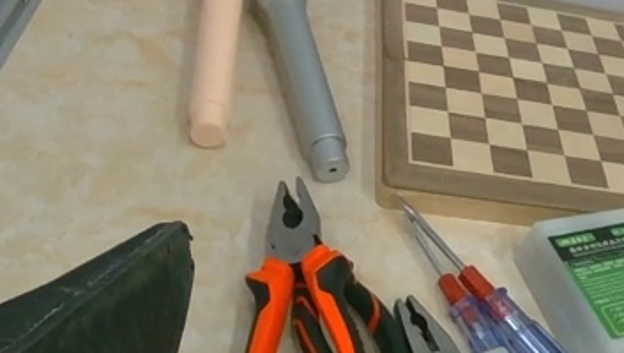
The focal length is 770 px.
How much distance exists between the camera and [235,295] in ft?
1.576

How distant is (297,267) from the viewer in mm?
467

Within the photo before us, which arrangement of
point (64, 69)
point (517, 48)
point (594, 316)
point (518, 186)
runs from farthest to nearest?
point (517, 48)
point (64, 69)
point (518, 186)
point (594, 316)

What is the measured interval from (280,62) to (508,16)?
0.763 ft

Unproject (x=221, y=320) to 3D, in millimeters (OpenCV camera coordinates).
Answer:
(-52, 85, 467)

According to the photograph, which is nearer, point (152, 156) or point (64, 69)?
point (152, 156)

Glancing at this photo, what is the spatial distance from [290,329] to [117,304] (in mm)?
356

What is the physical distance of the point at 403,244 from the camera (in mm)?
526

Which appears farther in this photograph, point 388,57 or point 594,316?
point 388,57

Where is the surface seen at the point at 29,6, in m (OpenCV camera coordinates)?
(-0.240, -0.147, 0.683)

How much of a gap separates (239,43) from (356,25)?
11.2 centimetres

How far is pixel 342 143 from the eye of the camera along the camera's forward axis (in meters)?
0.554

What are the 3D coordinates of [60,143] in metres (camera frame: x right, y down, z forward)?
(-0.170, -0.023, 0.548)

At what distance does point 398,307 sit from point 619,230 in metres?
0.165

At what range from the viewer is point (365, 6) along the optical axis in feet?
2.352

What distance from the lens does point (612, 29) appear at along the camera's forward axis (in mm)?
712

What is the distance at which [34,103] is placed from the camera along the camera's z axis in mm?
572

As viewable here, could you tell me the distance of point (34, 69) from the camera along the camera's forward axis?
596 millimetres

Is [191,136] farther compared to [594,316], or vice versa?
[191,136]

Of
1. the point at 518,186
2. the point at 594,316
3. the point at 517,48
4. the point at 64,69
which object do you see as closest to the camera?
the point at 594,316

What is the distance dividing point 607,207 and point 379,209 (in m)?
0.168

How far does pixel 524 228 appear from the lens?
1.797ft
